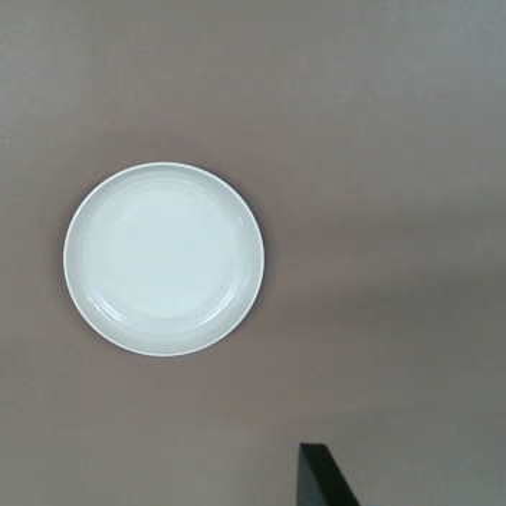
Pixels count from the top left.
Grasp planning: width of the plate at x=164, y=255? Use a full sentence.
The breadth of the plate at x=164, y=255 is about 19.9 centimetres.
